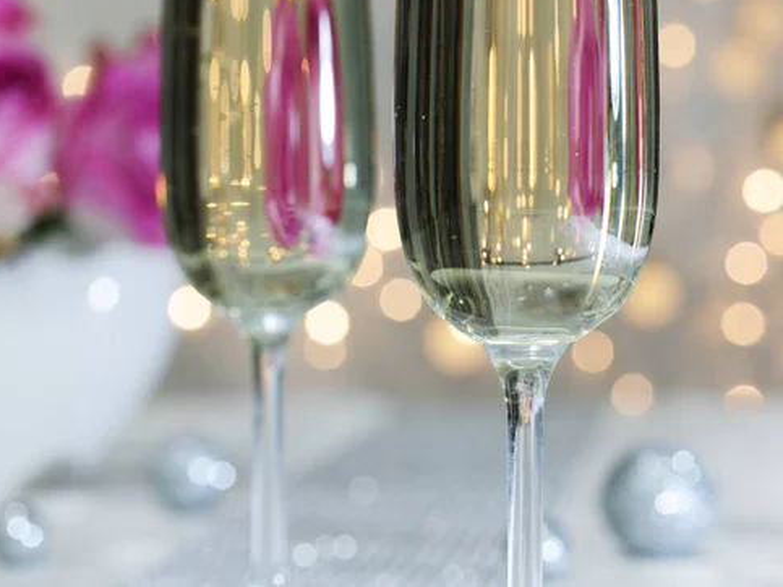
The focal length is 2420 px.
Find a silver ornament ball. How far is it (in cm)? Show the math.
Position in the image: (660, 501)
Endpoints: (636, 451), (684, 553)
Size in the image = √((684 - 636)² + (553 - 451)²) = 113 px
Real size ≈ 3.2 cm
Depth = focal length · real size / size in the image = 2420 · 3.2 / 113 = 68.5 cm
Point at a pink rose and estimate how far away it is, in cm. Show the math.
Position in the image: (117, 146)
Endpoints: (111, 232), (141, 38)
Size in the image = √((141 - 111)² + (232 - 38)²) = 196 px
Real size ≈ 6.2 cm
Depth = focal length · real size / size in the image = 2420 · 6.2 / 196 = 76.6 cm
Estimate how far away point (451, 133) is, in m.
0.53
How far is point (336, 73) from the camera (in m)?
0.64
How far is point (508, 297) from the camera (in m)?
0.53
